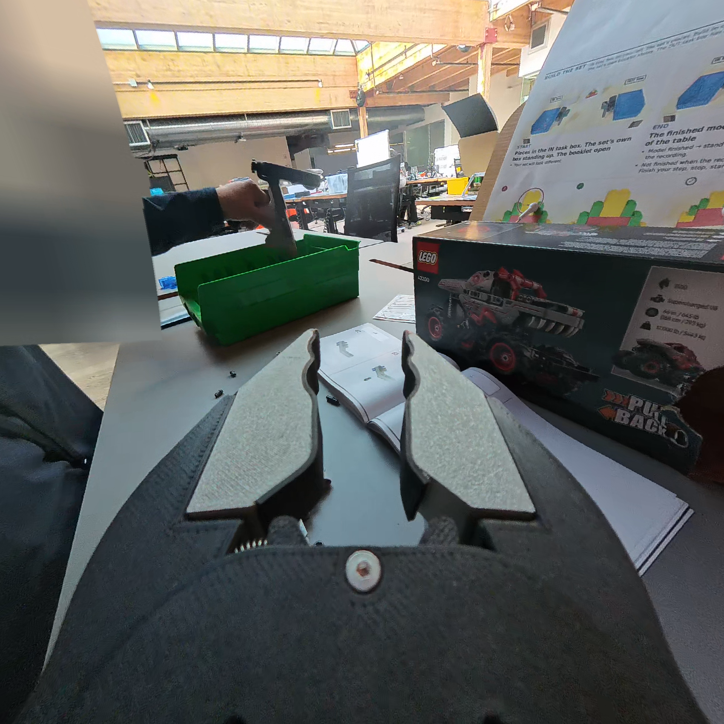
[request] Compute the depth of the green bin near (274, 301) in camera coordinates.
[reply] Approximately 18.9 in
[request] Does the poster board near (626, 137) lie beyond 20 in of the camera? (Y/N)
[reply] N
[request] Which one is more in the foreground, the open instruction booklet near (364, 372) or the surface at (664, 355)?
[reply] The surface at (664, 355)
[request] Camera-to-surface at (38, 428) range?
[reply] Approximately 11.7 in
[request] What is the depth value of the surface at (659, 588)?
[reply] Approximately 6.3 in
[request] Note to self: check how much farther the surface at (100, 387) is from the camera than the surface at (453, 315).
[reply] Approximately 62.8 in
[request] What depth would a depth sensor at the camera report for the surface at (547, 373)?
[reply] Approximately 10.3 in
